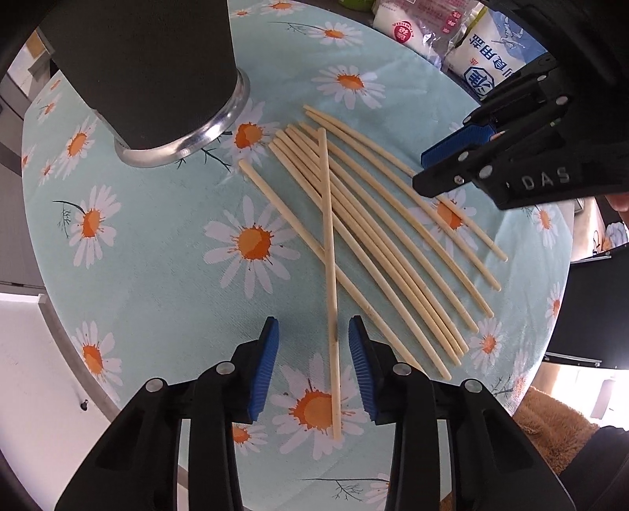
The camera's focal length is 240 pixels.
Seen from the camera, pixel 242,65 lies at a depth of 6 in.
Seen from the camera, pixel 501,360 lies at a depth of 6 in.
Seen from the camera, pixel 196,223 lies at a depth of 5 in.
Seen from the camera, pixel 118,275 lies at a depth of 5 in.
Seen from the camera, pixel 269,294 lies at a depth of 5 in.
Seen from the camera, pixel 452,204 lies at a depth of 6 in.
